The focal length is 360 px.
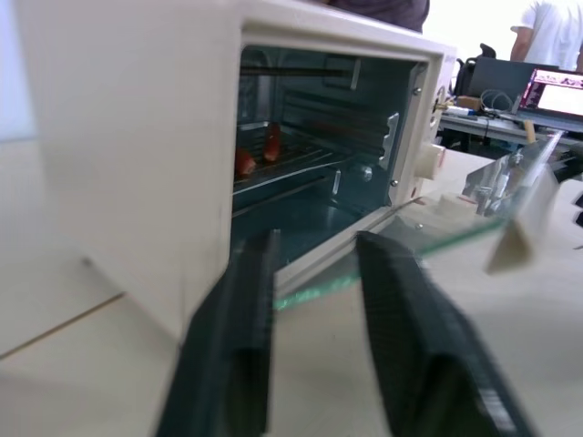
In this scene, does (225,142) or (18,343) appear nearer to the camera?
(225,142)

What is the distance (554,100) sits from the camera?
1193mm

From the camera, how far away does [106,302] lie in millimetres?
264

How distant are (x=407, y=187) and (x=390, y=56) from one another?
16.0 cm

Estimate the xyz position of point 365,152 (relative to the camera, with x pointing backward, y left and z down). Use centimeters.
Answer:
(-38.8, -8.0, -7.3)

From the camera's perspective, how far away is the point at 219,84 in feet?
0.42

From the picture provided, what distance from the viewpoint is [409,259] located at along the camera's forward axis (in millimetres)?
77

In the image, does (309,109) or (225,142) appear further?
(309,109)

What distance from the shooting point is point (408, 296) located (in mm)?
66

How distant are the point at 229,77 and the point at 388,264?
0.09 meters

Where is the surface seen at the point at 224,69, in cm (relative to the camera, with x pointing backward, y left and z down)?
(-12.9, 2.4, -5.5)

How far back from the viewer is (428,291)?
0.07 meters

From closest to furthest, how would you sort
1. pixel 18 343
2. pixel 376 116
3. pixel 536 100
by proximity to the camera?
1. pixel 18 343
2. pixel 376 116
3. pixel 536 100

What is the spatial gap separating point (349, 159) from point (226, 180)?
27.7 centimetres

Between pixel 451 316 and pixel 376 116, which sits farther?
pixel 376 116

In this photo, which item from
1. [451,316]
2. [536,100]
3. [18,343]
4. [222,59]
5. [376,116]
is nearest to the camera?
[451,316]

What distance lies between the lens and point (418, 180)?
0.41 meters

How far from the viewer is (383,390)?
0.241ft

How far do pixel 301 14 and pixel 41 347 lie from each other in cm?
24.9

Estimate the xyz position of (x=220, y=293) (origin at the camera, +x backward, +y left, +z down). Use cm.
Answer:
(-6.9, 1.4, 1.4)

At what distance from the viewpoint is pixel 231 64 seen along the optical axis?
0.13 m

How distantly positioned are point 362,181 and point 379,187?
0.82 inches

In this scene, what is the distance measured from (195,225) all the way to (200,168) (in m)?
0.03
